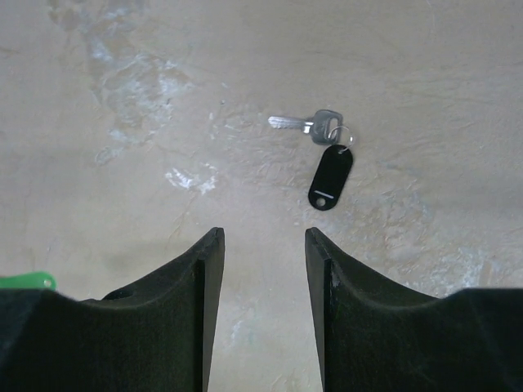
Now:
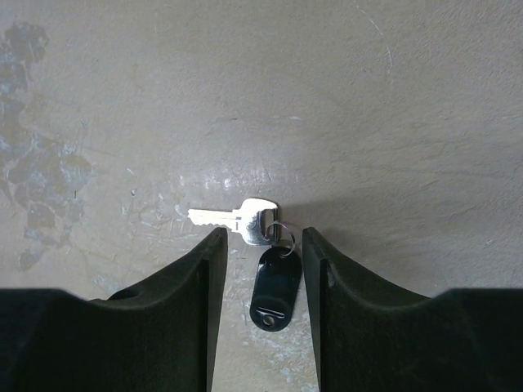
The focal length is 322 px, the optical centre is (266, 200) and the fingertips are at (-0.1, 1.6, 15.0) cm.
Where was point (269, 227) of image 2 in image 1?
[333, 130]
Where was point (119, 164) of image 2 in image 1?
[215, 79]
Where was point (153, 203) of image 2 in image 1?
[239, 111]
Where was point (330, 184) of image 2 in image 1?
[382, 102]
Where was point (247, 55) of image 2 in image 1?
[335, 10]
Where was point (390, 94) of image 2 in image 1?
[430, 45]
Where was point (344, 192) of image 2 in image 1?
[390, 109]
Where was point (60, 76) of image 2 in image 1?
[176, 7]
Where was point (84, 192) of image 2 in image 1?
[177, 100]
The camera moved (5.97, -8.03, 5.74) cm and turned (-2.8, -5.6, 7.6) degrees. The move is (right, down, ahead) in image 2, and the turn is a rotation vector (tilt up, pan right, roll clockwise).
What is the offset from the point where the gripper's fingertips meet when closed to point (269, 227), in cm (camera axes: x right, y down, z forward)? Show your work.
Match in image 1: (333, 130)
Lens distortion: small
Corrected for the turn = (333, 130) rotated by (2.8, 5.6, -7.6) degrees = (356, 101)
Shift in y = 101 - 227 = -126 px
Pixels from centre = 101 - 200 = -99 px
Depth = (focal length * move down - pixels from centre * move ahead) / shift = (322 * (-8.03) - (-99) * 5.74) / (-126) = (-2585.66 - (-568.26)) / (-126) = -2017.4 / (-126) = 16.0 cm
Right of the camera = (x - centre x) * depth / focal length = (269 - 266) * 16.0 / 322 = 0.1 cm
Down from the camera = (y - centre y) * depth / focal length = (227 - 200) * 16.0 / 322 = 1.3 cm
From the fingertips = (right, down, depth) - fingertips = (0.1, 1.3, 16.0) - (-0.1, 1.6, 15.0) = (0.2, -0.3, 1.0) cm
Between the fingers? maybe
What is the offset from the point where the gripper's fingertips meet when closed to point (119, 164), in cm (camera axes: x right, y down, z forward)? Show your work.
Match in image 1: (215, 79)
Lens distortion: small
Corrected for the turn = (215, 79) rotated by (2.8, 5.6, -7.6) degrees = (229, 68)
Shift in x = 229 - 119 = 110 px
Pixels from centre = 229 - 266 = -37 px
Depth = (focal length * move right - pixels from centre * move ahead) / shift = (322 * 5.97 - (-37) * 5.74) / 110 = (1922.34 - (-212.38)) / 110 = 2134.72 / 110 = 19.4 cm
Right of the camera = (x - centre x) * depth / focal length = (119 - 266) * 19.4 / 322 = -8.9 cm
Down from the camera = (y - centre y) * depth / focal length = (164 - 200) * 19.4 / 322 = -2.2 cm
From the fingertips = (right, down, depth) - fingertips = (-8.9, -2.2, 19.4) - (-0.1, 1.6, 15.0) = (-8.8, -3.8, 4.4) cm
Between the fingers? no
